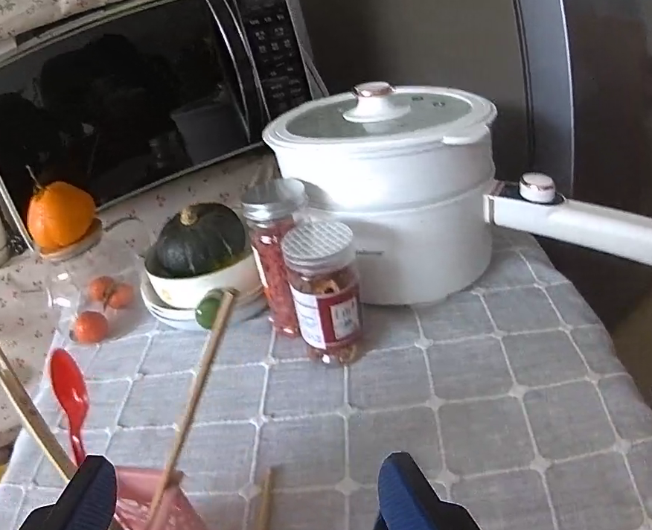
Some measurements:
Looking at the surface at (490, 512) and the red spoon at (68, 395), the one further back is the surface at (490, 512).
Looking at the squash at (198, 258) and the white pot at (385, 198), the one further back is the squash.
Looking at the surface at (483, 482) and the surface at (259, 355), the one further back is the surface at (259, 355).
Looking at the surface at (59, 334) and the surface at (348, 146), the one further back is the surface at (59, 334).
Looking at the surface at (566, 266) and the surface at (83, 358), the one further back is the surface at (566, 266).
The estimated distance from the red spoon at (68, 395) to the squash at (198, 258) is 25 cm.
